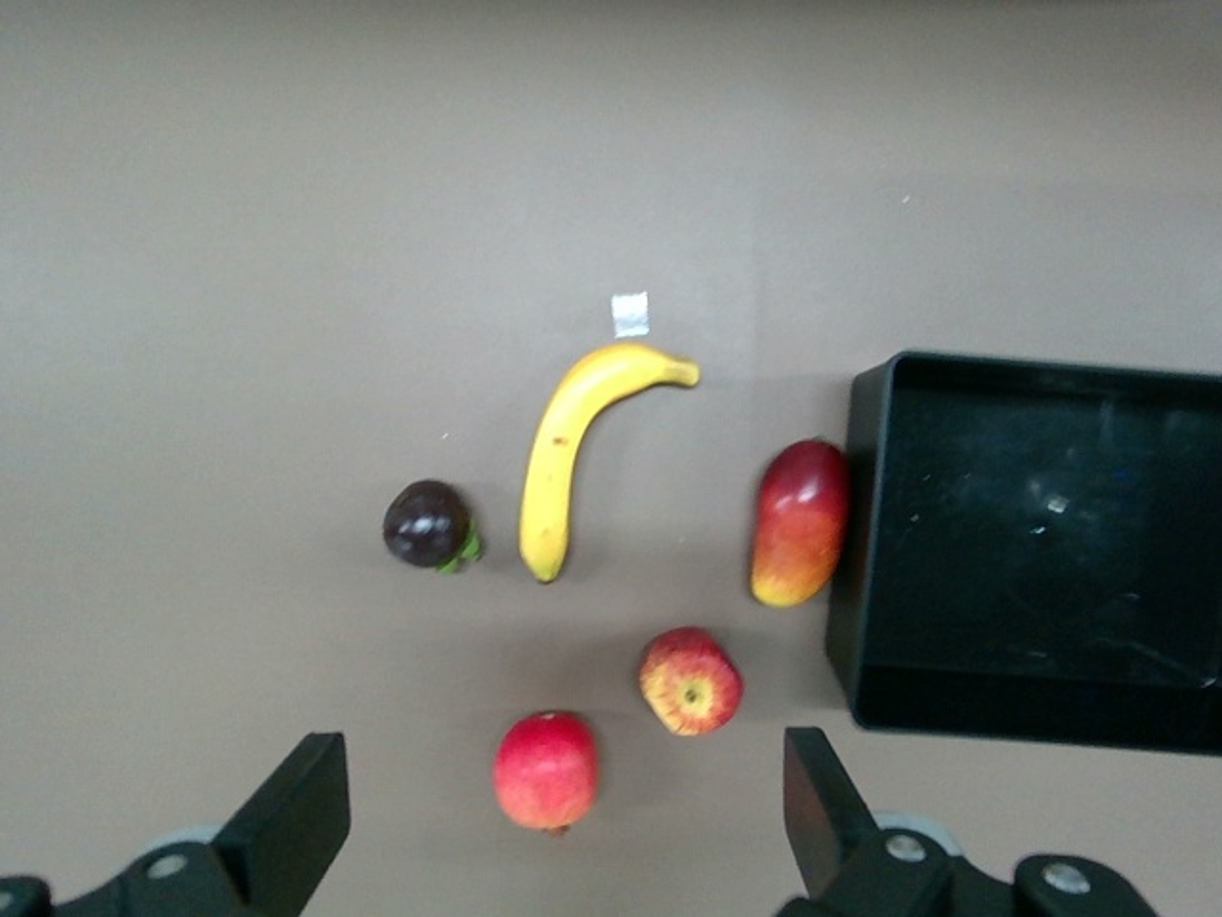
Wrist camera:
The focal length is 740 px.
Query: Reading the photo right to left like a line of Arabic text, do you come to the box at (1028,581) after or before the photo's centre?
Result: Before
Query: If I poke the box at (1028,581) on its left side, will it slide toward the centre of the photo?
Result: No
